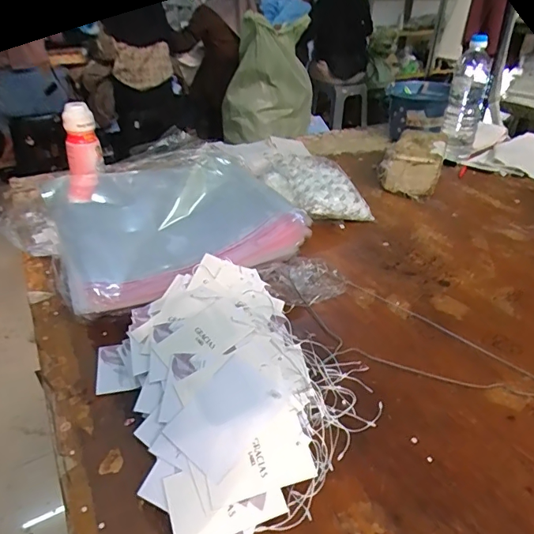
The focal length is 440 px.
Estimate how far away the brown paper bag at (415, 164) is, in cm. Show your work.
Edges: (411, 129), (411, 198)
Actual span ≈ 14.9 cm
Apparent span = 198 − 129 = 69 px
Distance = focal length × actual span / apparent span = 440 × 14.9 / 69 = 95.0 cm
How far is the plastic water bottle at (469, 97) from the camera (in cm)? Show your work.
Edges: (481, 34), (452, 161)
Actual span ≈ 29.1 cm
Apparent span = √((481 − 452)² + (161 − 34)²) = 130 px
Distance = focal length × actual span / apparent span = 440 × 29.1 / 130 = 98.5 cm
